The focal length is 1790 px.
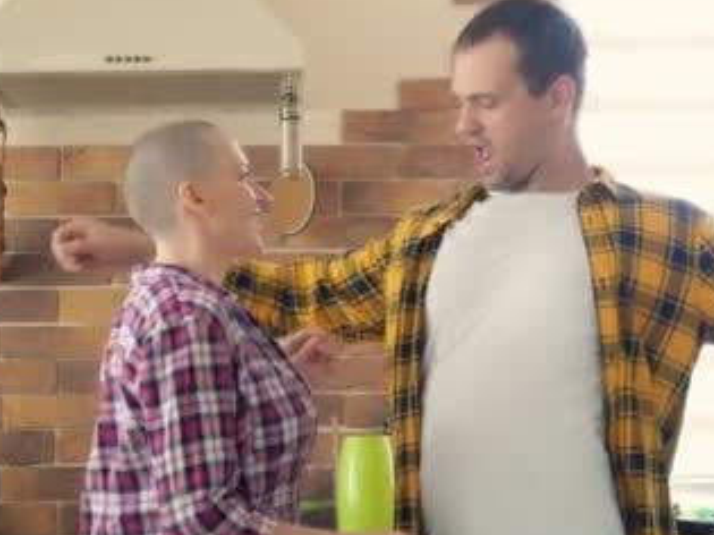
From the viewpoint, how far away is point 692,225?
2.40m

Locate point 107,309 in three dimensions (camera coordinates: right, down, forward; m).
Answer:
(-0.48, 0.08, 3.46)

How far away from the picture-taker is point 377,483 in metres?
2.98

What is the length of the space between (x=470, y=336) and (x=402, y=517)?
0.85ft

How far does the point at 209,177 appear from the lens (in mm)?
2147

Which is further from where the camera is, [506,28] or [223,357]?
[506,28]

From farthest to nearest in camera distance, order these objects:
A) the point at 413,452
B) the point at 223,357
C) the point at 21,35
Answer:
1. the point at 21,35
2. the point at 413,452
3. the point at 223,357

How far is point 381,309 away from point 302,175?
851 mm

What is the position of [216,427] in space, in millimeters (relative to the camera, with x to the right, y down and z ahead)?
(-152, 172, 1925)

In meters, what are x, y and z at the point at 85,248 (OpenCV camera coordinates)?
(-0.37, -0.03, 2.46)

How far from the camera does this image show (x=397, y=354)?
7.88 feet

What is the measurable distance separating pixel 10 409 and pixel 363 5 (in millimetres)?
1046

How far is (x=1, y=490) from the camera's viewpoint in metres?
3.41

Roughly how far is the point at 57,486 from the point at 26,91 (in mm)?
753

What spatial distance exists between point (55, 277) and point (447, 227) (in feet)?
4.09

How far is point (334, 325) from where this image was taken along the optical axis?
2.65m

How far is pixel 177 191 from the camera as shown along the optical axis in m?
2.13

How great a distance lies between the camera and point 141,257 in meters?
2.53

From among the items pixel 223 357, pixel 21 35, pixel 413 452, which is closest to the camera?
pixel 223 357

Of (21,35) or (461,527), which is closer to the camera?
(461,527)

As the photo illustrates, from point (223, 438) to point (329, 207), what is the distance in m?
1.57

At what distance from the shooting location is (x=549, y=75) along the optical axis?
240 cm

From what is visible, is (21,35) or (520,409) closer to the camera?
(520,409)
